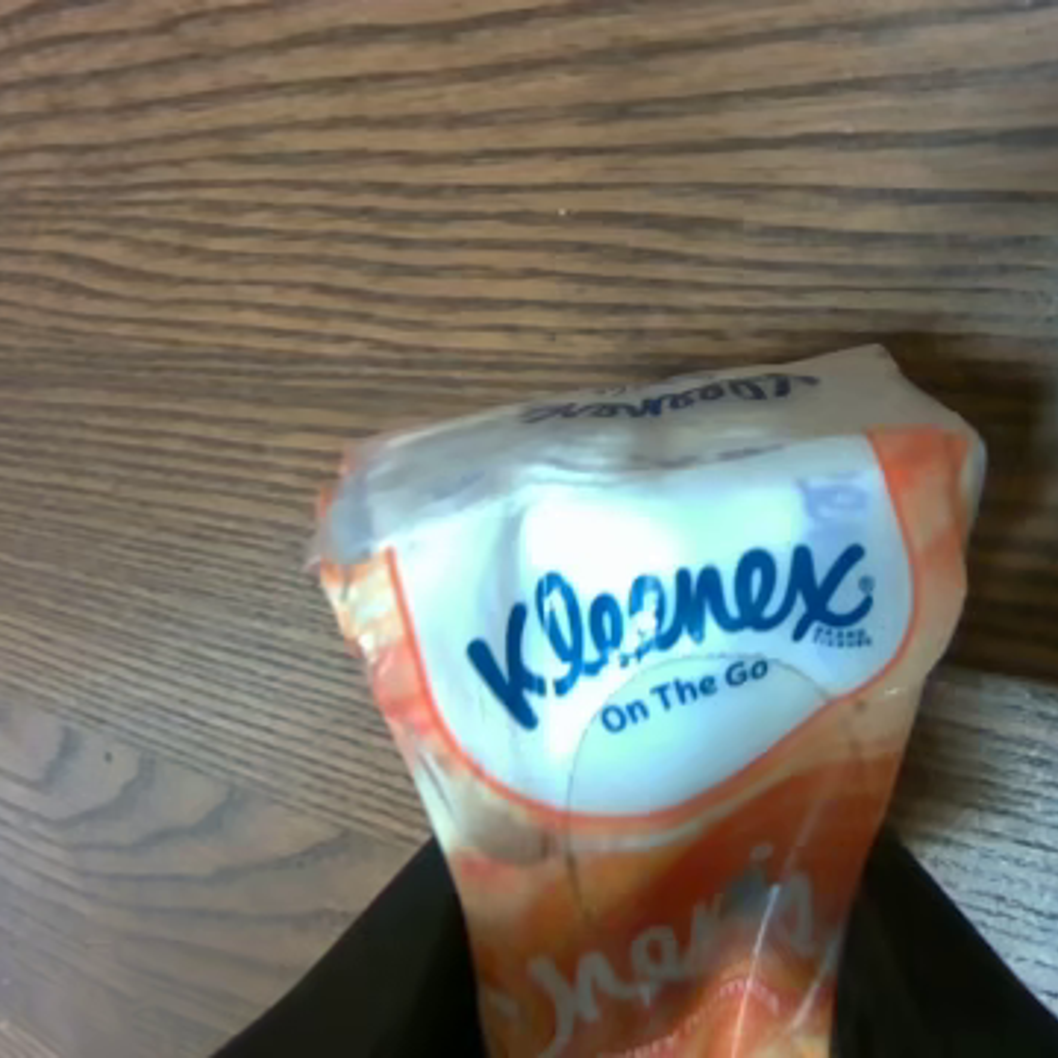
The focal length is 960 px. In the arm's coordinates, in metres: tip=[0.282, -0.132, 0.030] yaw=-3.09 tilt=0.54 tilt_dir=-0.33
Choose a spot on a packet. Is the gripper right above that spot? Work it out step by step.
Packet: pixel (639, 568)
Spot straight below the gripper: (643, 869)
Error right in the image ≈ 0.008 m
Error up in the image ≈ 0.037 m
Image right, in the arm's axes = (cos(yaw), sin(yaw)) = (cos(-3.09), sin(-3.09)) = (-0.999, -0.052)
Image up, in the arm's axes = (-sin(yaw), cos(yaw)) = (0.052, -0.999)
Move = error right * image right + error up * image up = 0.008 * (-0.999, -0.052) + 0.037 * (0.052, -0.999) = (-0.006, -0.037) m
Target = tip + move = (0.282, -0.132) + (-0.006, -0.037) = (0.276, -0.169) m
Distance to move = sqrt((-0.006)^2 + (-0.037)^2) = 0.037 m
Lined up (within 0.02 m)? 0.037 >= 0.02, so no
